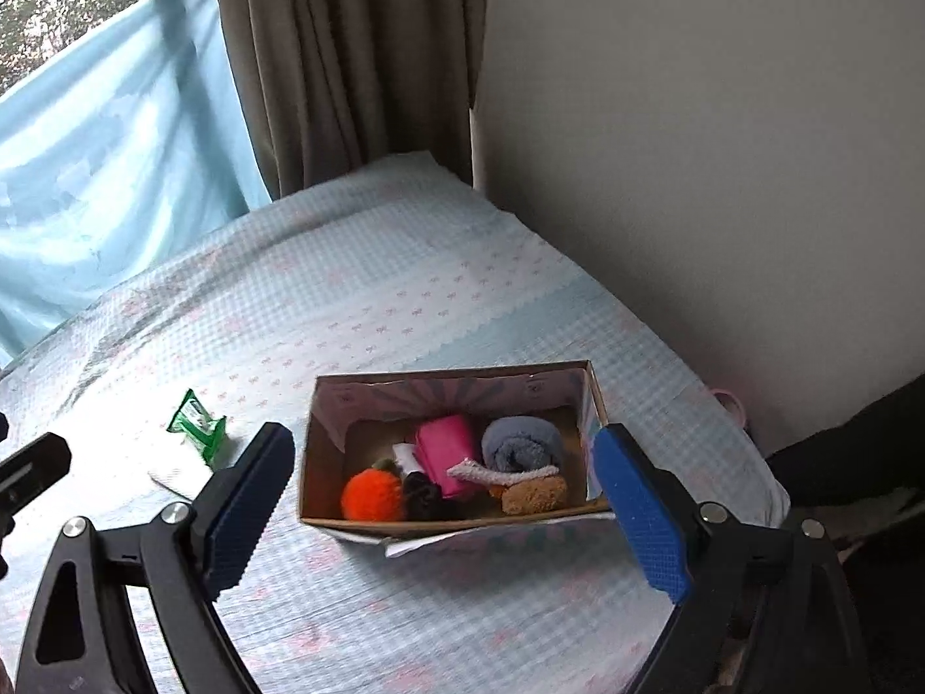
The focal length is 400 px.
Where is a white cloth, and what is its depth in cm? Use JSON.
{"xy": [178, 471], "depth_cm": 46.1}
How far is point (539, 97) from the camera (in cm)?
72.3
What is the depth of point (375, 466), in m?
0.420
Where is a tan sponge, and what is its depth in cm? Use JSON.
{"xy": [535, 494], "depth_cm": 34.6}
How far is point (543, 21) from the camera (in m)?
0.599
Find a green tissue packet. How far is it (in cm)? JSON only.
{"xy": [198, 426], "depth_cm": 46.3}
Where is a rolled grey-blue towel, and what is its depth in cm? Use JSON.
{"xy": [521, 442], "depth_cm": 39.5}
